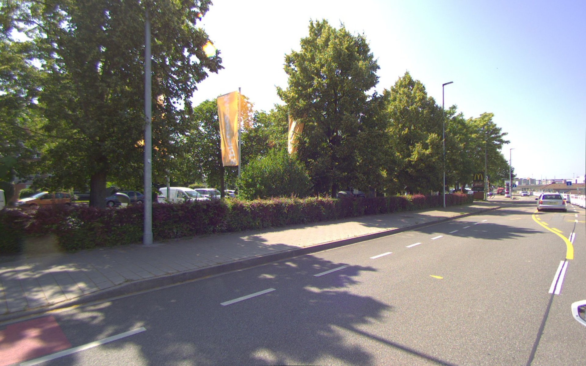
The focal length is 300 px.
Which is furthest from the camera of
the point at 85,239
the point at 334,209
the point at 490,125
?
the point at 490,125

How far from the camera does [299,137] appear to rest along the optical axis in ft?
52.4

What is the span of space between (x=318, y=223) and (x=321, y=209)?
1374 millimetres

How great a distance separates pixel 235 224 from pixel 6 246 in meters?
5.36

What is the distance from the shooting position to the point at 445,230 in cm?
1135

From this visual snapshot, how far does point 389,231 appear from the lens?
11073mm

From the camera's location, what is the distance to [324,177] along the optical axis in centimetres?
1581

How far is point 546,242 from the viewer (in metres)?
8.71

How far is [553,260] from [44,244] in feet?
35.3

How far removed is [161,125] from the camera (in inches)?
334

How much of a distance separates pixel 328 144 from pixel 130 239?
13105 mm

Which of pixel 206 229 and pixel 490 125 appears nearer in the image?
pixel 206 229

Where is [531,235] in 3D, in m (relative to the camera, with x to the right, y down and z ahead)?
(7.70, 1.59, 9.79)

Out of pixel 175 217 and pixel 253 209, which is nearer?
pixel 175 217

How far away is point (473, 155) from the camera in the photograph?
159 feet

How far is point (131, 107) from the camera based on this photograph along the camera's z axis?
8.22 m

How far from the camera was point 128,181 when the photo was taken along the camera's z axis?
450 inches

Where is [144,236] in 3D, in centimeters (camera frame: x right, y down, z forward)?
(-375, 122, 748)

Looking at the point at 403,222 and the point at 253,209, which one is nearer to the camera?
the point at 253,209

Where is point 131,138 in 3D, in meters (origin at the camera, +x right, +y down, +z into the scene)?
(-4.15, -1.15, 7.61)

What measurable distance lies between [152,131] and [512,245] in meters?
10.2

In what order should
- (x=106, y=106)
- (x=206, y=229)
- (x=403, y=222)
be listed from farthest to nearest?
(x=403, y=222) → (x=206, y=229) → (x=106, y=106)

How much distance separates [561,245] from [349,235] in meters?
5.65
